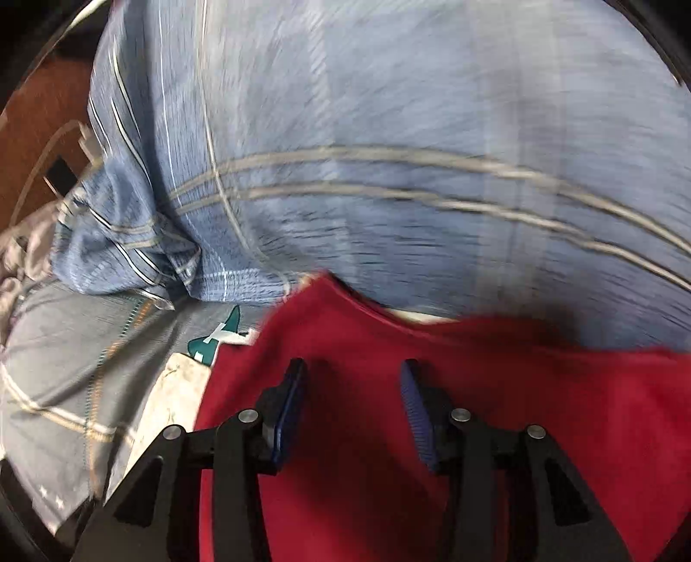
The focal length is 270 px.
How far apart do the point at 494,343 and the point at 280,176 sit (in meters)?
0.13

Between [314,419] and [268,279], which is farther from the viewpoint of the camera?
[268,279]

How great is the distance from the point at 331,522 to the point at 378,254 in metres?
0.12

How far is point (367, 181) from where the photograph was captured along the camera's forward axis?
0.10 metres

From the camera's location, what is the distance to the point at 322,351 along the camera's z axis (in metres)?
0.14

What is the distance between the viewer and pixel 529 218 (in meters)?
0.08

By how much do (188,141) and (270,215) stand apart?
9.3 centimetres

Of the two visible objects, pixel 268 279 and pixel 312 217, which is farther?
pixel 268 279

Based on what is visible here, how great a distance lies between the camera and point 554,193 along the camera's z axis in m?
0.07

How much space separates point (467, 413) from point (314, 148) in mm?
117

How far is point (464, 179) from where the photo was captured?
0.08 metres

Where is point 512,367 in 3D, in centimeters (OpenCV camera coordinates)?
(7.7, 3.4, 10.6)

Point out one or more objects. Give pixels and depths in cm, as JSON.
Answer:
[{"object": "red garment", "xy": [496, 382], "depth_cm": 10.5}]

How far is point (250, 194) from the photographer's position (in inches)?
4.95

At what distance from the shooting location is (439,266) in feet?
0.35

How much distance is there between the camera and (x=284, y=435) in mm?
74

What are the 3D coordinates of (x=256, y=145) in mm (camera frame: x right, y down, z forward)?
(-46, -73, 108)

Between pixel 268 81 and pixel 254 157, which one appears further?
pixel 254 157
